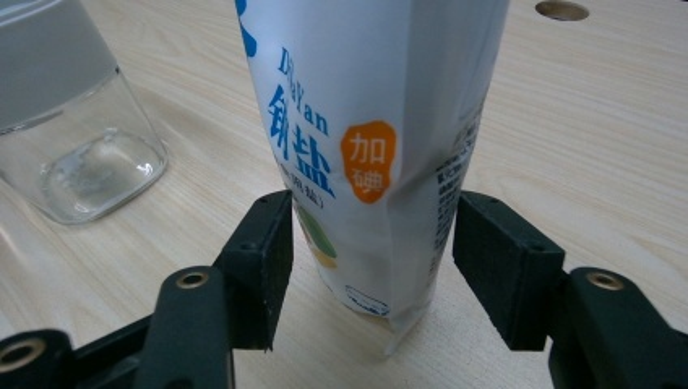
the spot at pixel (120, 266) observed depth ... 178 millimeters
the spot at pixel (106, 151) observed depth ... 181 millimeters
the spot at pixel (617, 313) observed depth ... 57 millimeters
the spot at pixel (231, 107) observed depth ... 261 millimeters
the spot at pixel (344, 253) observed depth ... 82 millimeters
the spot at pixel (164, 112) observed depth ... 260 millimeters
